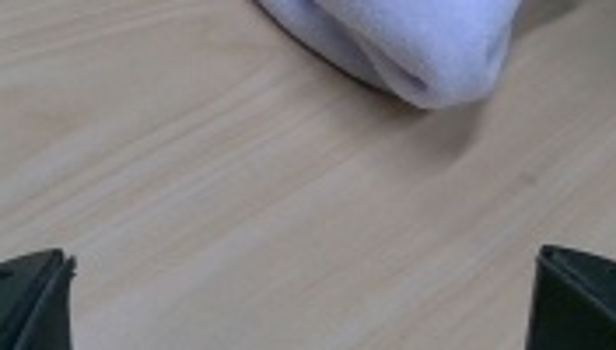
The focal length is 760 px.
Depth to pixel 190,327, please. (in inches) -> about 6.7 inches
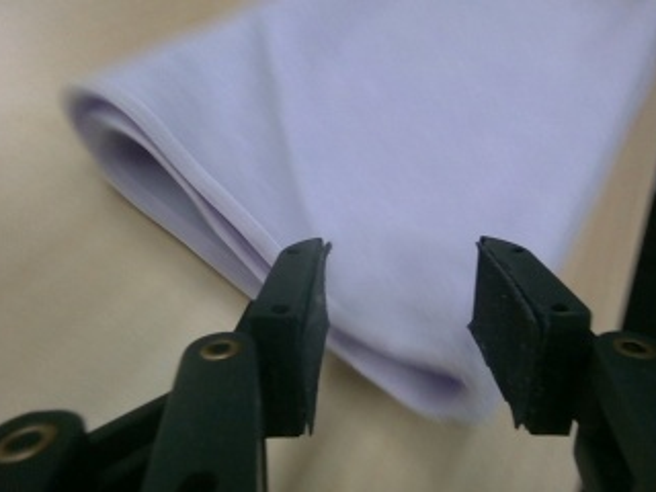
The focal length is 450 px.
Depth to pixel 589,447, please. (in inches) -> about 2.5 inches
